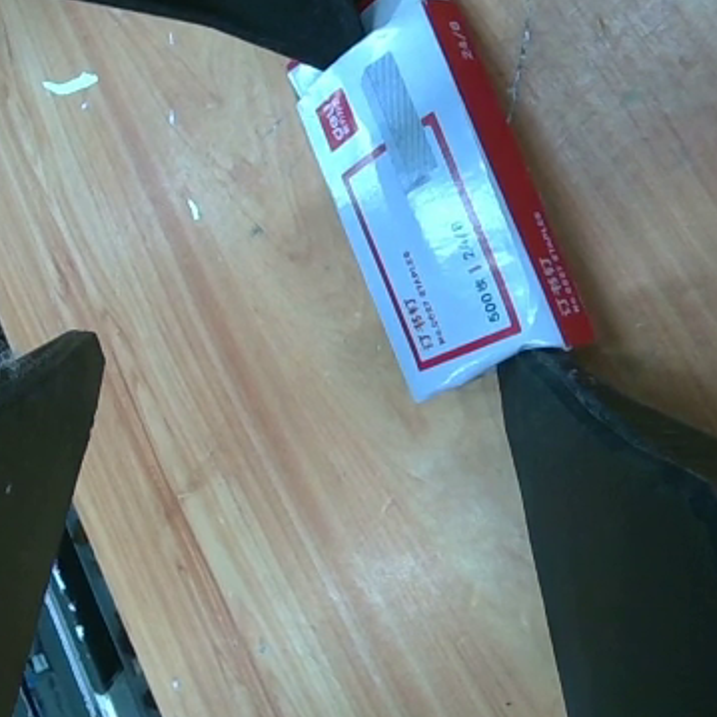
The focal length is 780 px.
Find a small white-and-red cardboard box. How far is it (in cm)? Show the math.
Position in the image: (442, 210)
Opposite edges: (363, 21), (501, 357)
Size in pixels = sqrt((501 - 363)^2 + (357 - 21)^2) = 363 px
True size ≈ 6.9 cm
Depth = focal length * true size / size in pixels = 780 * 6.9 / 363 = 14.8 cm
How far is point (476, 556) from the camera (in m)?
0.17
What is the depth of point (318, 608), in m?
0.20
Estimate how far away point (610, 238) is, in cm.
13.6
